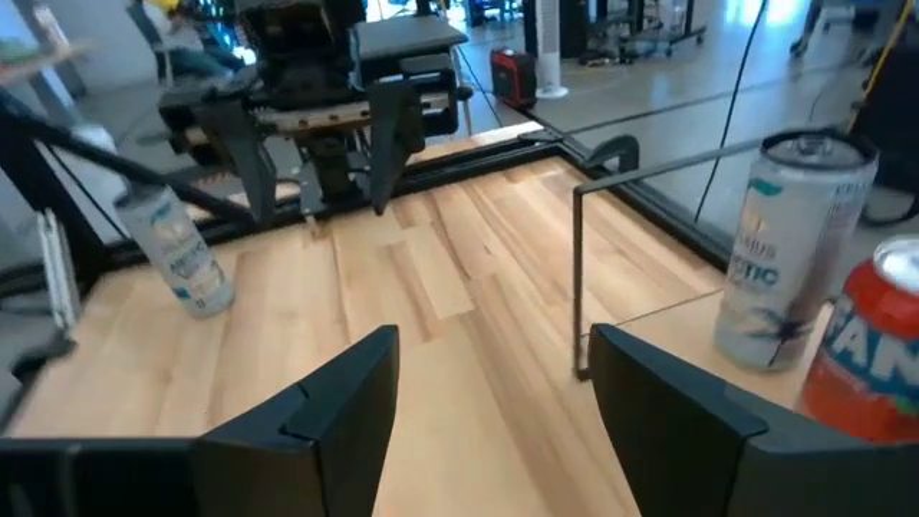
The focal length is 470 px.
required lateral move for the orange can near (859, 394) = Right.
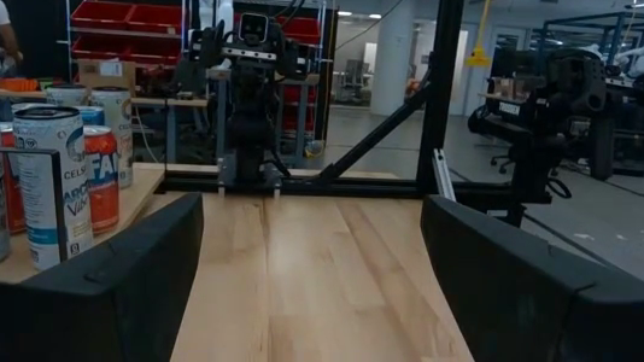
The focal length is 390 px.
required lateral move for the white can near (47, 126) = Left.
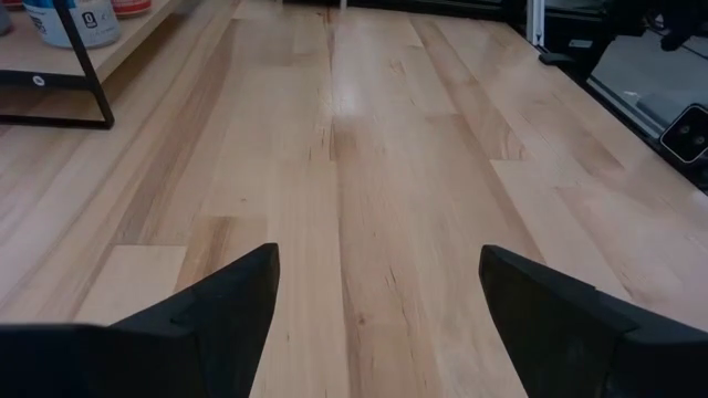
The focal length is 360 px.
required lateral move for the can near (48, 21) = Left.
